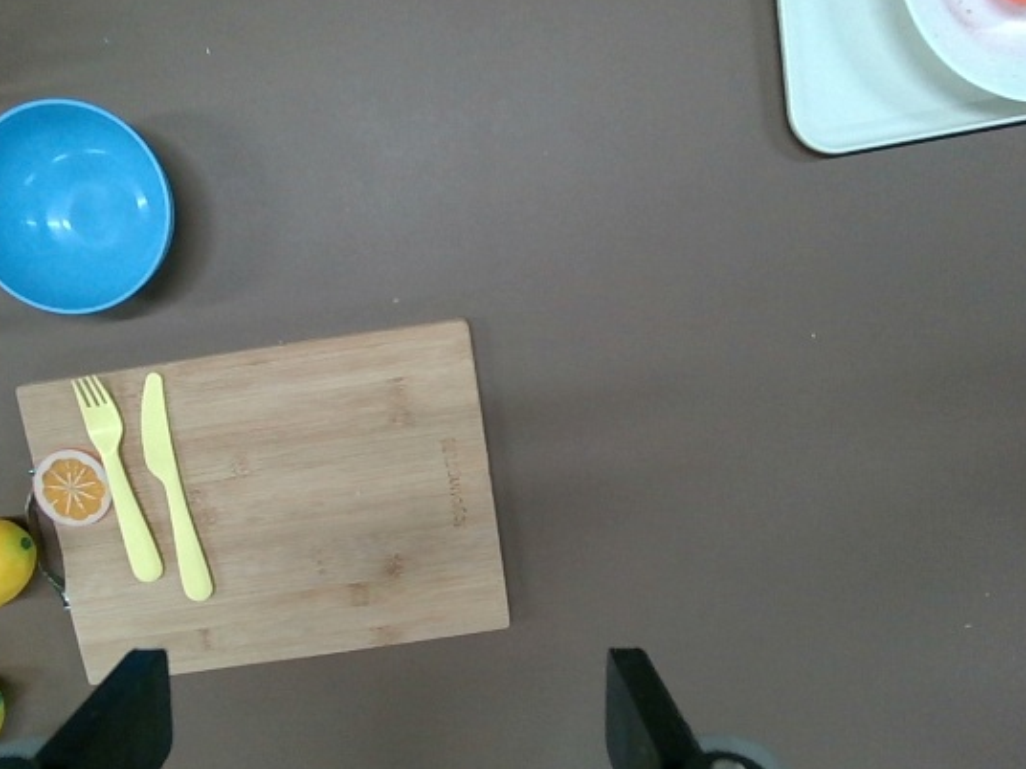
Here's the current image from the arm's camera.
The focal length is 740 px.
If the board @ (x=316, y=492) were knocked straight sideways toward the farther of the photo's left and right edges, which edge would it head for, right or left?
Right
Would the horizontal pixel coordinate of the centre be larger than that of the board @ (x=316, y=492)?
Yes
